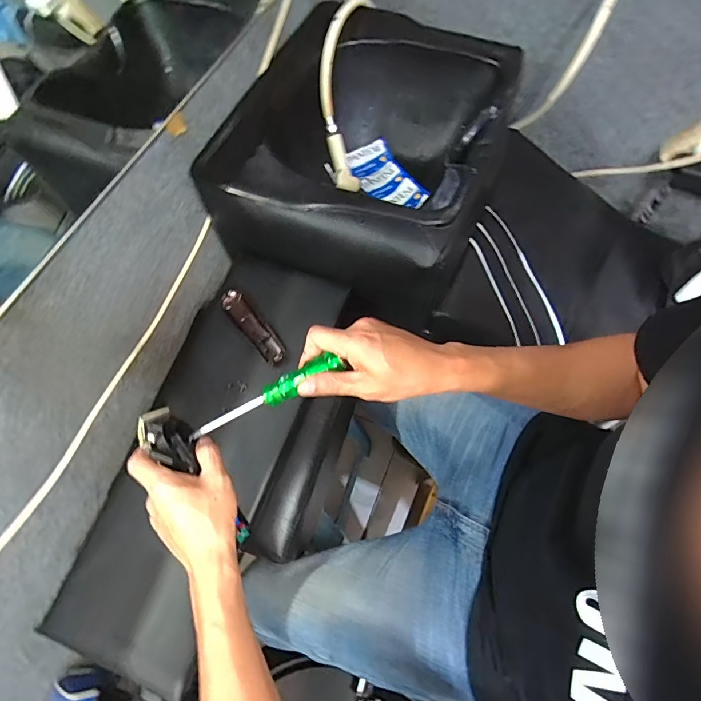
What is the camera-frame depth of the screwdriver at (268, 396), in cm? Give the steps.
Edge pixels: (190, 440), (340, 357)
Physical span across the line of sight: about 17.8 cm
Apparent span = sqrt((340 - 190)^2 + (440 - 357)^2) = 171 px
Focal length: about 420 px
Depth = focal length * physical span / apparent span = 420 * 17.8 / 171 = 43.7 cm
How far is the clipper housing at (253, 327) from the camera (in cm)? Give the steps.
Edge pixels: (224, 292), (282, 361)
Physical span across the line of sight: about 14.1 cm
Apparent span = sqrt((282 - 224)^2 + (361 - 292)^2) = 90 px
Depth = focal length * physical span / apparent span = 420 * 14.1 / 90 = 65.8 cm
